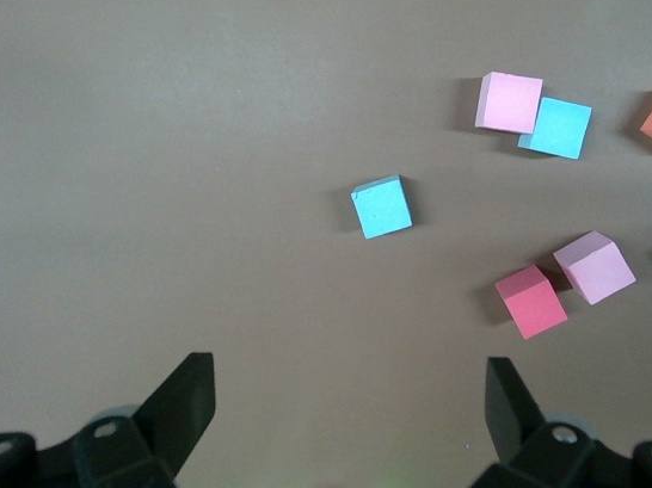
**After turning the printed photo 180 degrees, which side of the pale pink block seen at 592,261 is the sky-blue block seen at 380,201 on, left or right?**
right

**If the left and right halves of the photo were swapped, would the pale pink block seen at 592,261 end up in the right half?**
no

